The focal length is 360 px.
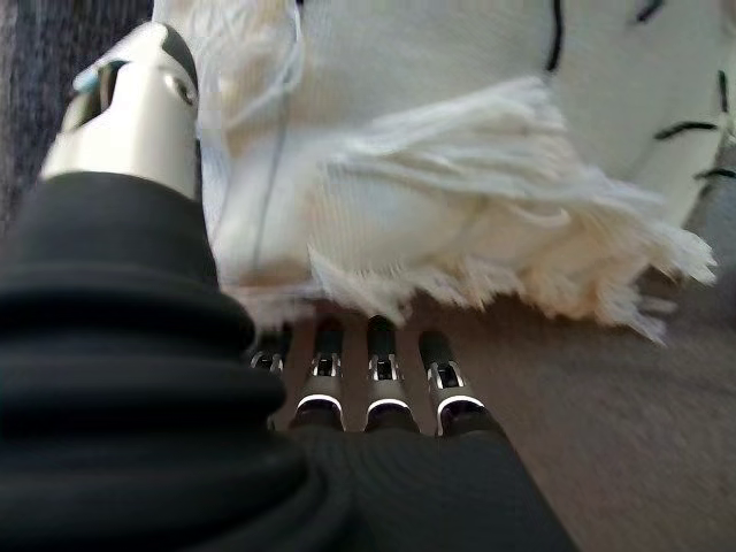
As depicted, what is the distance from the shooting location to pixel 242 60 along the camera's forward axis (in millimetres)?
101

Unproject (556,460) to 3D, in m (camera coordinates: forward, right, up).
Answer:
(0.321, 0.188, -0.179)

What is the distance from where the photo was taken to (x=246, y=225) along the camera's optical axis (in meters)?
0.112

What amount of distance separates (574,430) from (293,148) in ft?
1.149

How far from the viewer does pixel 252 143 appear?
0.352ft

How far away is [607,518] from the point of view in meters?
0.307

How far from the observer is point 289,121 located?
105 millimetres

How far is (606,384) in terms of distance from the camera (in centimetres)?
30.6

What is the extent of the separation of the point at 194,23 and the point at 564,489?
16.38 inches

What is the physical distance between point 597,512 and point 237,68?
16.49 inches

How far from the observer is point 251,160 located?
109 mm

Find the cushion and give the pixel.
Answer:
(459, 217)

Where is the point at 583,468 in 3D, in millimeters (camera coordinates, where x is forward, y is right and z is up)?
(314, 207, -182)

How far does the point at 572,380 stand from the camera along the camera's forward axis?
31.4 centimetres

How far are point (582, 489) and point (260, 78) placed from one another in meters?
0.399
